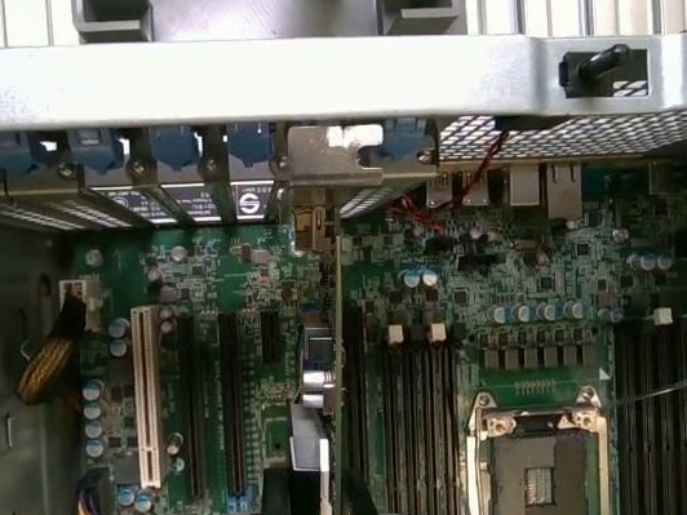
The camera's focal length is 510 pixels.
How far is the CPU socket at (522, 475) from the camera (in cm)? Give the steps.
Actual span ≈ 7.7 cm
Endpoints: (466, 478), (608, 473)
Apparent span = sqrt((608 - 466)^2 + (478 - 473)^2) = 142 px
Depth = focal length * actual span / apparent span = 510 * 7.7 / 142 = 27.7 cm
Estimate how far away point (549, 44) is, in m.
0.106
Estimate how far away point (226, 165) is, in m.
0.142
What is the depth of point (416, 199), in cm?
24.6
